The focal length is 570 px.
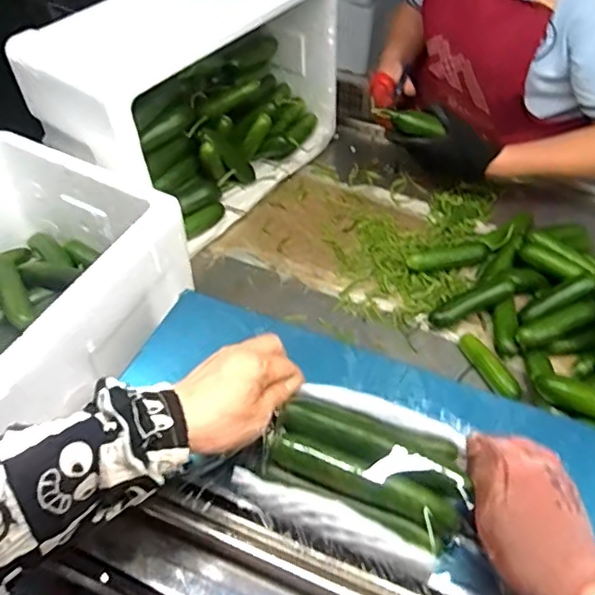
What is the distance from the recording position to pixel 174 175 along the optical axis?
0.826 metres

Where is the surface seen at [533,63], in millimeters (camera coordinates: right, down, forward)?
(337, -335, 804)

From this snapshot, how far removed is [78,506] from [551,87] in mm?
848

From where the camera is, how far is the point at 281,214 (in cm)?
93.3

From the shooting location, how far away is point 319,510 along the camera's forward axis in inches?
16.05

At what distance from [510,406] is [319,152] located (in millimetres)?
636

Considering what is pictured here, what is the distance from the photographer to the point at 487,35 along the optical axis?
843 mm

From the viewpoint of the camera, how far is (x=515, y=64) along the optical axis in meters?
0.824

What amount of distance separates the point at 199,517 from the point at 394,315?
0.432 m

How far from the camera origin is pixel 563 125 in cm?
90.3

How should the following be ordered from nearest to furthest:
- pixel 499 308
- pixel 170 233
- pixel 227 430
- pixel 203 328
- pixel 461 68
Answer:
pixel 227 430 → pixel 203 328 → pixel 170 233 → pixel 499 308 → pixel 461 68

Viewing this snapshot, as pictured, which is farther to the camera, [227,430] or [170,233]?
[170,233]

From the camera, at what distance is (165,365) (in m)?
0.541

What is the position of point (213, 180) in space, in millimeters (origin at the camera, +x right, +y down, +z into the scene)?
(-126, -175, 862)

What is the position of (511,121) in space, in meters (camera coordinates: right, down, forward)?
(0.344, -0.282, 0.906)

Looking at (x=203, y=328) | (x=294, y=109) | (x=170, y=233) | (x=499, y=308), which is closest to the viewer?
(x=203, y=328)

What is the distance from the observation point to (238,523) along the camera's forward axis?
451 mm

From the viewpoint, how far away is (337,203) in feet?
3.121

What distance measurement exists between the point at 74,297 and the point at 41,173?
0.269 m

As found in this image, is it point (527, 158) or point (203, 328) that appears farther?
point (527, 158)

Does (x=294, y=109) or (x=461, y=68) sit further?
(x=294, y=109)

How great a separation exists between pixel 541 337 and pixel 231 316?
1.329 ft

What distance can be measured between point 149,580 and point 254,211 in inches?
24.20
